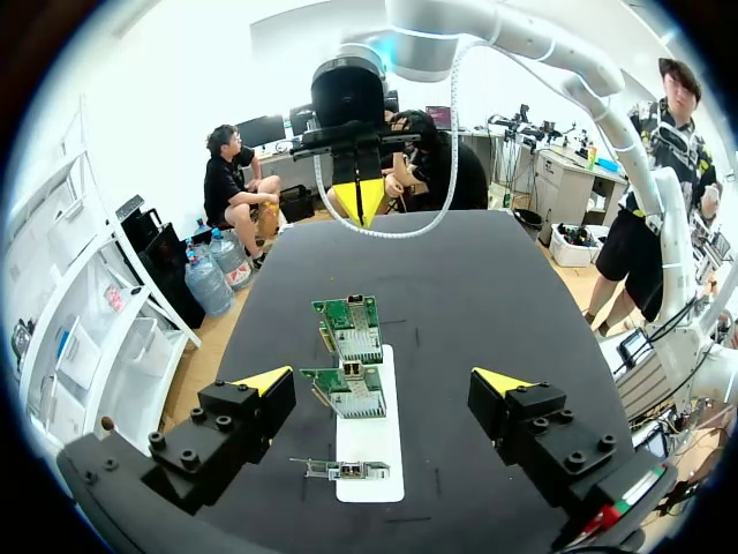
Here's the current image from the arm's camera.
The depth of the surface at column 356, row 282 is 478 mm.
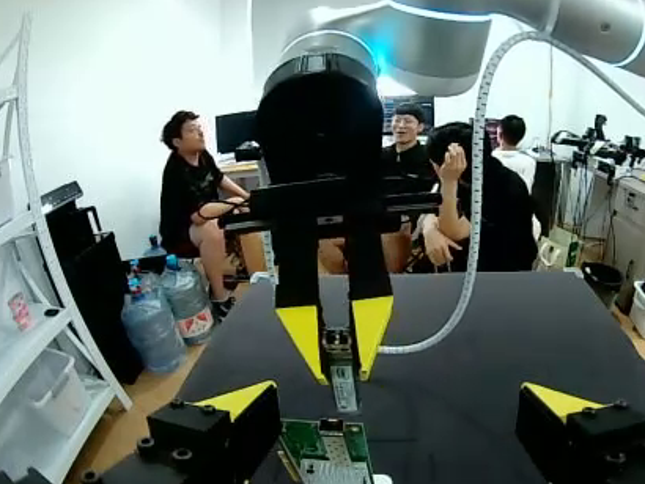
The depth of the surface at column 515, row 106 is 2265 mm.
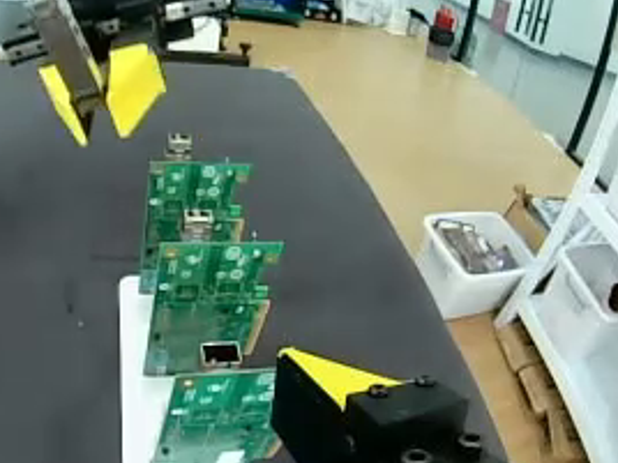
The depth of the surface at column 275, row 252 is 257 mm.
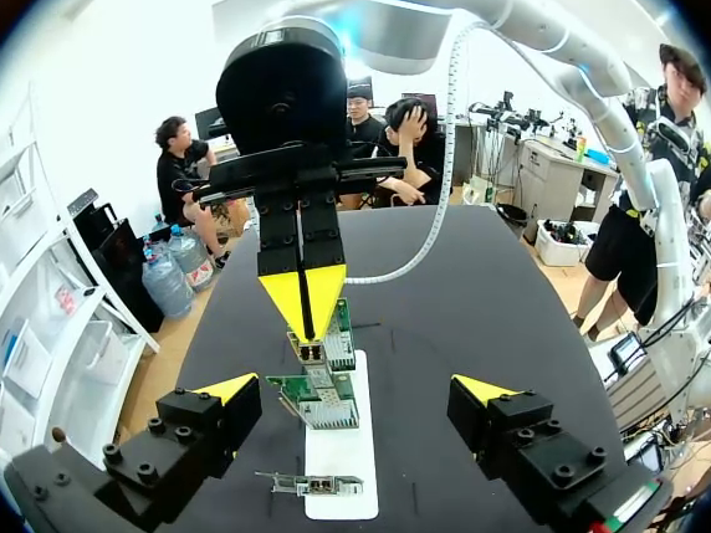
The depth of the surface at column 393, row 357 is 348 mm.
